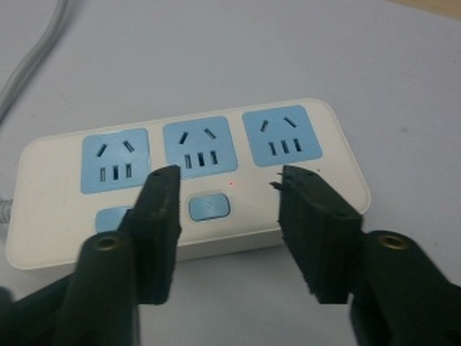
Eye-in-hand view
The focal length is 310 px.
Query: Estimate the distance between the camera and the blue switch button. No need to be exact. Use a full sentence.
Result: The distance between the lens and the blue switch button is 141 millimeters.
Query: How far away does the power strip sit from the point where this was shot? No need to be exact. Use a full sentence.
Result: From the lens, the power strip is about 143 millimeters away.
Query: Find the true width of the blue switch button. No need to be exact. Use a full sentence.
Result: The blue switch button is roughly 11 millimeters across.
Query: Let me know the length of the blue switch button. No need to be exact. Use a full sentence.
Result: The estimate for the length of the blue switch button is 18 millimeters.
